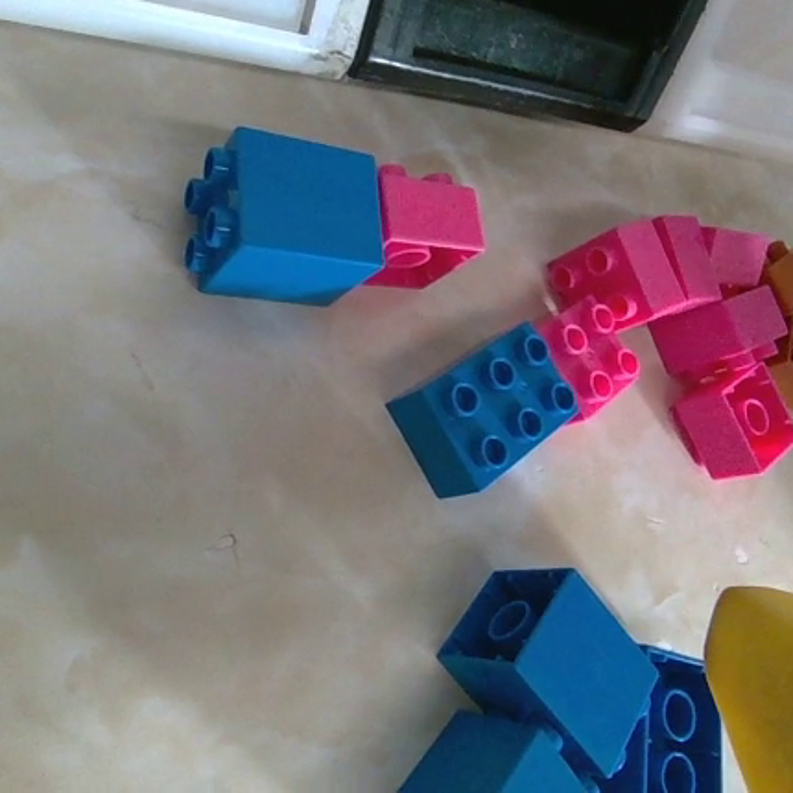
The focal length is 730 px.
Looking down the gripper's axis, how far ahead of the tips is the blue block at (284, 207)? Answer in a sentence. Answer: I'd say 4.0 inches.
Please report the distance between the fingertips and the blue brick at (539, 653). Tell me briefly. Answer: 3.9 inches.
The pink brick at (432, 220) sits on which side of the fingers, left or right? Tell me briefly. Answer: Going by the photo, right.
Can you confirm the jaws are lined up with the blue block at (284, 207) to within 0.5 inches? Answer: nope
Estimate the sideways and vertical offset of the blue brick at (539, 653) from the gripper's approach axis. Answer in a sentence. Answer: Shift 1.8 inches right and 2.6 inches down.
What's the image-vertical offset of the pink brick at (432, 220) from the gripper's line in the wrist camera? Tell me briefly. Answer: Target offset 0.8 inches up.
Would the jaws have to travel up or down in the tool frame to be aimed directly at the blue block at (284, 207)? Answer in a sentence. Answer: Move the gripper up.
